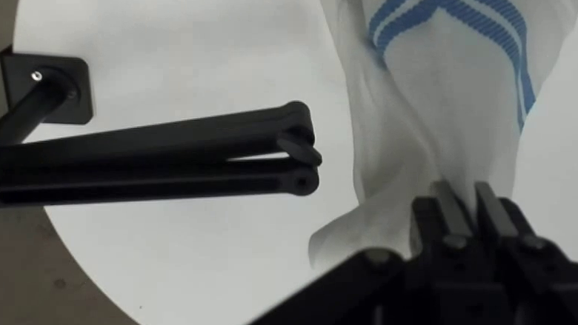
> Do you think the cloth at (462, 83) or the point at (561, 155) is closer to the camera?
the cloth at (462, 83)
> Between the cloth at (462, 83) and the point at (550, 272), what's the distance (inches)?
approximately 3.0 in
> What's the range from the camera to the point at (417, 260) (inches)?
approximately 5.1 in
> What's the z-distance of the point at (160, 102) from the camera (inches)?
approximately 25.3 in
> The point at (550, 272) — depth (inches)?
approximately 4.4 in
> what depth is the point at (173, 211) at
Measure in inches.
approximately 28.0 in
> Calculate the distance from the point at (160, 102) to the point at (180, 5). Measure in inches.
approximately 4.5 in
